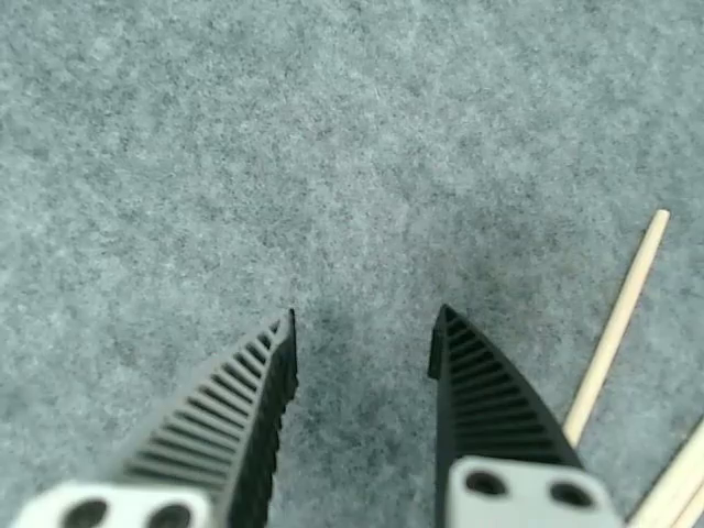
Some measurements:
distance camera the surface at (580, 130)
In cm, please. It's about 16.8 cm away.
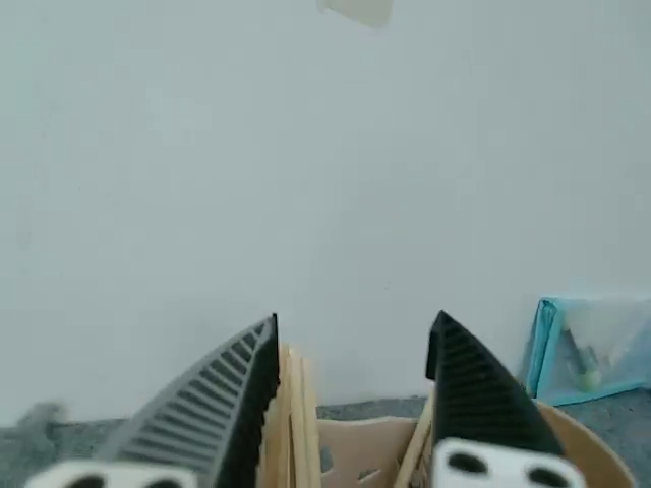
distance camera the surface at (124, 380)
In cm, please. It's about 37.8 cm away.
